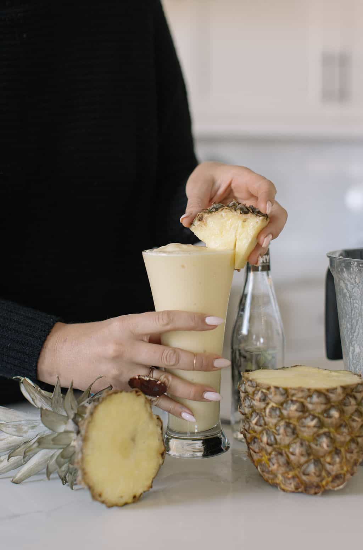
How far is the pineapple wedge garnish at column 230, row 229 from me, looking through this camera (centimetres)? 77.3cm.
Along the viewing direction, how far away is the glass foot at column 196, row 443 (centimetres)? 78.8cm.
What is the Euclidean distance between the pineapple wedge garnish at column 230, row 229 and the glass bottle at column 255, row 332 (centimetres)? 14.0cm.
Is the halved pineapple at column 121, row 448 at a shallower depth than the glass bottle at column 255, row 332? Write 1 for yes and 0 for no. 1
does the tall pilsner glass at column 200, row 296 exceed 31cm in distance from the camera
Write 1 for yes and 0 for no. 1
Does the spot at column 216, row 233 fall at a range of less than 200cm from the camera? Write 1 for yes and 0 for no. 1
